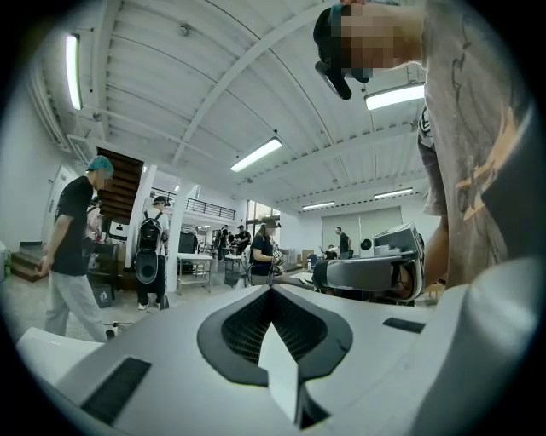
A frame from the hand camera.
[request] From this vantage point, how far off is the surface at (236,278)? In m, please. A rough figure will do. Just the number.
[reply] 3.1
[request] Compare the depth of the surface at (363,197) and the surface at (261,153). Which is farther?
[reply] surface at (363,197)
[request] Depth estimate for the surface at (245,212), please. In m, please. A rough figure will do. Just the number.
[reply] 5.5
[request] nearer the camera? the surface at (167,166) or the surface at (228,220)
[reply] surface at (167,166)
[request] Give me the range from the camera to the surface at (325,215). In m, please. A rough figure will do. Just the number.
[reply] 5.4
[request] I want to know how far the surface at (167,166) is from the surface at (325,215). In m, please. A rough figure will do. Just the number.
[reply] 5.7
